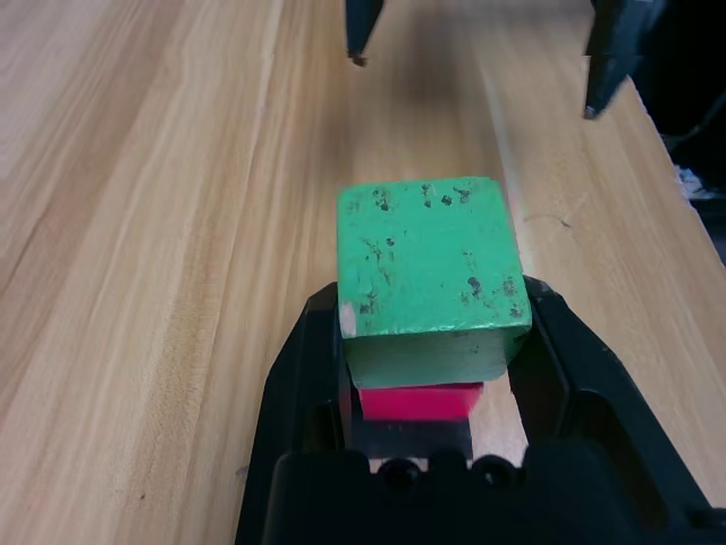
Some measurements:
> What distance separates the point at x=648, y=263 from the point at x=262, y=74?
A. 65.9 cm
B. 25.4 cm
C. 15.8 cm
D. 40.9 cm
B
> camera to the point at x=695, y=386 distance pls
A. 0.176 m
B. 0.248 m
A
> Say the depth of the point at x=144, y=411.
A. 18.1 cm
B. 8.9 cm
A
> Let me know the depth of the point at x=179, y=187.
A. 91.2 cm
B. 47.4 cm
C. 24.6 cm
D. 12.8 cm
C
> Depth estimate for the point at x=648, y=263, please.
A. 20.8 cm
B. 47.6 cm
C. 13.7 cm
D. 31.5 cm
A
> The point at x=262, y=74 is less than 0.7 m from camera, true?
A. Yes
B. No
A
